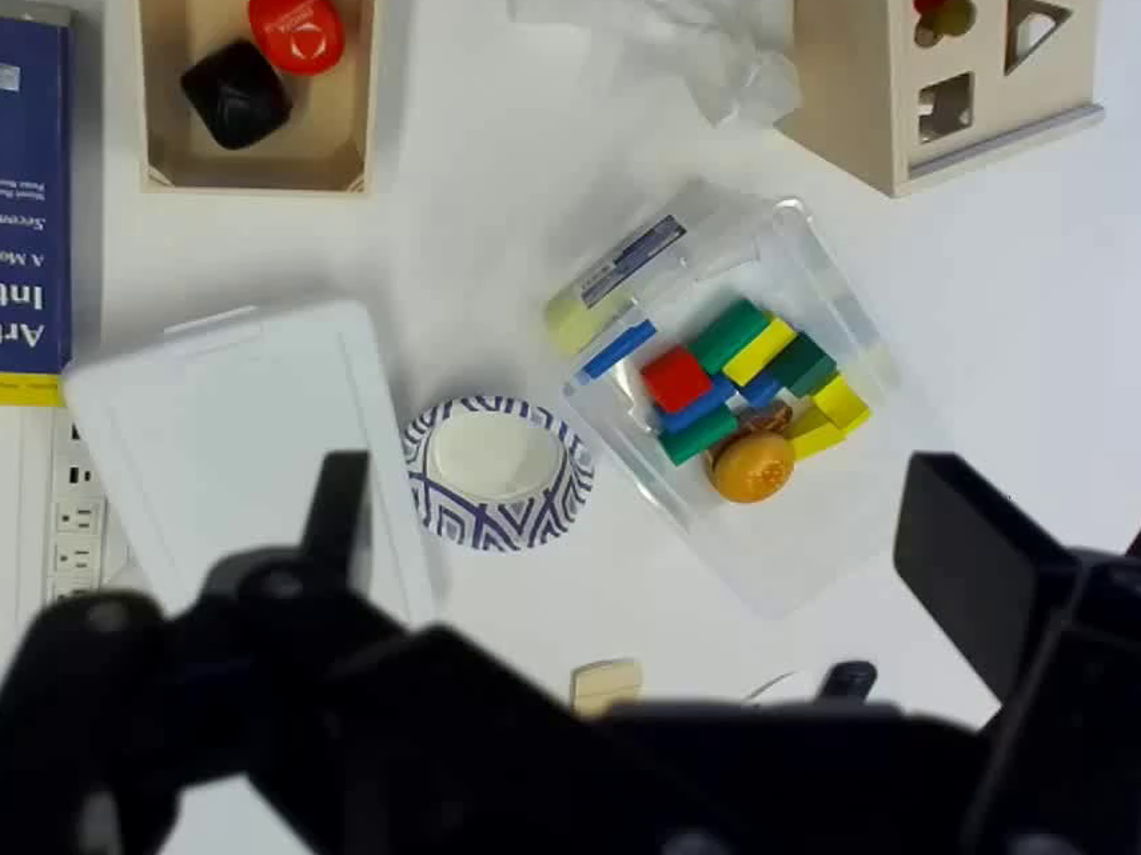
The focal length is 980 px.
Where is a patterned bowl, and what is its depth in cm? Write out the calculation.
Position in the image: (509, 522)
Edges: (414, 493), (590, 451)
Size in the image = √((590 - 414)² + (493 - 451)²) = 181 px
Real size ≈ 14.8 cm
Depth = focal length × real size / size in the image = 980 × 14.8 / 181 = 80.1 cm
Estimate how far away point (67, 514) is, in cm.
73.9
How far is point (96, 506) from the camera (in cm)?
74.1
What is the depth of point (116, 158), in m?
0.613
